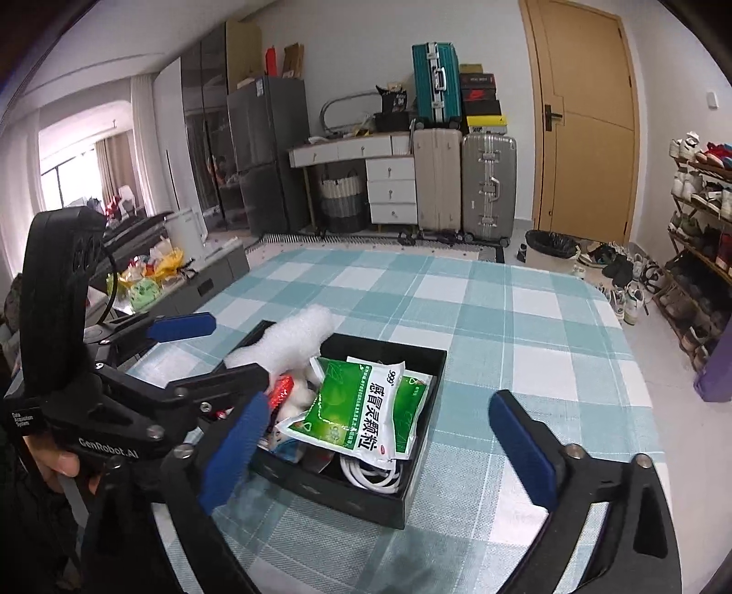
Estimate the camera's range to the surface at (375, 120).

I'd say 157.6 cm.

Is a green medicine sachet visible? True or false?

true

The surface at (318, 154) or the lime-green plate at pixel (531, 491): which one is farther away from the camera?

I don't see a lime-green plate.

